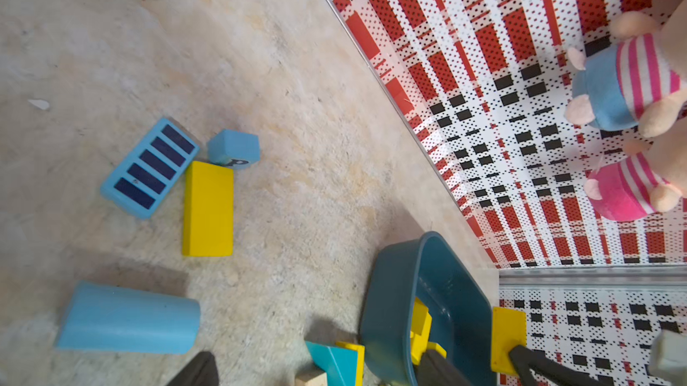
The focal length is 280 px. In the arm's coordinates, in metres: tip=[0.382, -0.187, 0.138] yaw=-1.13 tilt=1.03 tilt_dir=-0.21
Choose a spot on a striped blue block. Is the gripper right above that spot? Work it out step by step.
Striped blue block: at (139, 183)
Going straight down, the gripper lands at: (196, 336)
Offset right in the picture: about -0.038 m
Offset up in the picture: about 0.081 m
Picture right, in the arm's axes = (cos(yaw), sin(yaw)) = (cos(-1.13), sin(-1.13)) = (0.427, -0.904)
Picture up, in the arm's axes = (-sin(yaw), cos(yaw)) = (0.904, 0.427)
Move = offset right * picture right + offset up * picture up = -0.038 * (0.427, -0.904) + 0.081 * (0.904, 0.427) = (0.057, 0.069) m
Target = tip + move = (0.382, -0.187) + (0.057, 0.069) = (0.439, -0.118) m
Length of the move = sqrt(0.057^2 + 0.069^2) = 0.089 m
Lined up (within 0.02 m)? 0.089 >= 0.02, so no
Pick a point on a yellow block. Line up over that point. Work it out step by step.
Yellow block: at (208, 225)
Going straight down, the gripper lands at: (196, 336)
Offset right in the picture: about 0.006 m
Offset up in the picture: about 0.065 m
Picture right, in the arm's axes = (cos(yaw), sin(yaw)) = (cos(-1.13), sin(-1.13)) = (0.427, -0.904)
Picture up, in the arm's axes = (-sin(yaw), cos(yaw)) = (0.904, 0.427)
Move = offset right * picture right + offset up * picture up = 0.006 * (0.427, -0.904) + 0.065 * (0.904, 0.427) = (0.061, 0.022) m
Target = tip + move = (0.382, -0.187) + (0.061, 0.022) = (0.443, -0.165) m
Length of the move = sqrt(0.061^2 + 0.022^2) = 0.065 m
Lined up already (within 0.02 m)? 0.065 >= 0.02, so no
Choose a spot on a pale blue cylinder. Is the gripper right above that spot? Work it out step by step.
Pale blue cylinder: at (114, 319)
Going straight down, the gripper lands at: (196, 336)
Offset right in the picture: about -0.040 m
Offset up in the picture: about 0.010 m
Picture right, in the arm's axes = (cos(yaw), sin(yaw)) = (cos(-1.13), sin(-1.13)) = (0.427, -0.904)
Picture up, in the arm's axes = (-sin(yaw), cos(yaw)) = (0.904, 0.427)
Move = offset right * picture right + offset up * picture up = -0.040 * (0.427, -0.904) + 0.010 * (0.904, 0.427) = (-0.008, 0.040) m
Target = tip + move = (0.382, -0.187) + (-0.008, 0.040) = (0.374, -0.147) m
Length of the move = sqrt((-0.008)^2 + 0.040^2) = 0.041 m
Lined up (within 0.02 m)? 0.041 >= 0.02, so no
